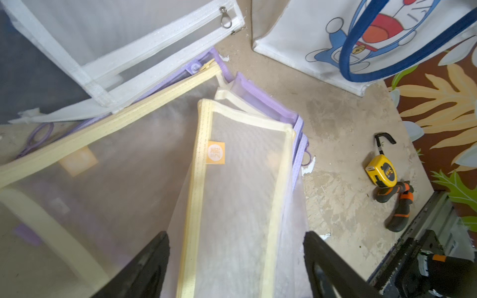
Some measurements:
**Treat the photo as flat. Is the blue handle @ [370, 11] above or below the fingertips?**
above

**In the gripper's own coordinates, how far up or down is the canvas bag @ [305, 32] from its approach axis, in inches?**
4.7 inches up

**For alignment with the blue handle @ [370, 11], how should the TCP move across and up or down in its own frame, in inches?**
6.2 inches right, 5.2 inches up

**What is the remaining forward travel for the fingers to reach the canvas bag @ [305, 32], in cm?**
~24.8 centimeters

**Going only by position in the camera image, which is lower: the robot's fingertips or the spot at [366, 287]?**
the spot at [366, 287]

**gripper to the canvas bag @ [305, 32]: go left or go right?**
right

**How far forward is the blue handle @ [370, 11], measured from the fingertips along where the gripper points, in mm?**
~181 millimeters

